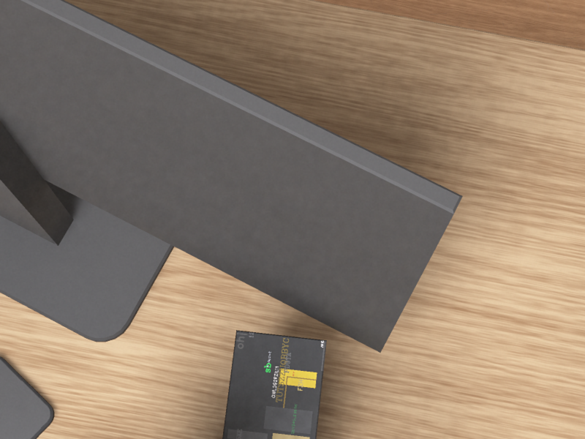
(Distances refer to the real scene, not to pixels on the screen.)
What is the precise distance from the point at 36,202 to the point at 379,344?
270 mm

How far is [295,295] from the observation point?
733mm

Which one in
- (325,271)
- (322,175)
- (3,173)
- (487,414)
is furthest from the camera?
(487,414)

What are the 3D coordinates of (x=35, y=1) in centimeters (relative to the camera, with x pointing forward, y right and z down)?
(44.1, -10.2, -8.7)

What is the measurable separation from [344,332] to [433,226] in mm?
334

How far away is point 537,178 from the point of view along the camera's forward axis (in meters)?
0.93

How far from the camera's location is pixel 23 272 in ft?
2.94

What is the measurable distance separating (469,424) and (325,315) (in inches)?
7.76

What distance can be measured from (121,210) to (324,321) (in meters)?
0.16

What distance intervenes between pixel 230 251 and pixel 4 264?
273 mm

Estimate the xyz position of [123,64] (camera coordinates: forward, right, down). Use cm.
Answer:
(45.2, -6.9, -6.4)

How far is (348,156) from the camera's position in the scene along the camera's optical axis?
0.42 m

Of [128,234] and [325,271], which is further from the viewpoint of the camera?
[128,234]

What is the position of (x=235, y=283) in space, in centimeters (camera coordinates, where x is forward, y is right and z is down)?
(90.3, -4.6, 5.2)

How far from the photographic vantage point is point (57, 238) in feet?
2.92

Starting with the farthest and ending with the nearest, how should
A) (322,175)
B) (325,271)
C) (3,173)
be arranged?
(3,173), (325,271), (322,175)

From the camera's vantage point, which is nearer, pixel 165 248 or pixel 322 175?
pixel 322 175

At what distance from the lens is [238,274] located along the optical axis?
0.77m

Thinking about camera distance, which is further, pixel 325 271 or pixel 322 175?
pixel 325 271

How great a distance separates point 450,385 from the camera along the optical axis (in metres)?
0.88

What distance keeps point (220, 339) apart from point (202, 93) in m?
0.48

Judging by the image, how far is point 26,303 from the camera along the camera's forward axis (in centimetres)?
88.9

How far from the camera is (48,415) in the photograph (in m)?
0.87
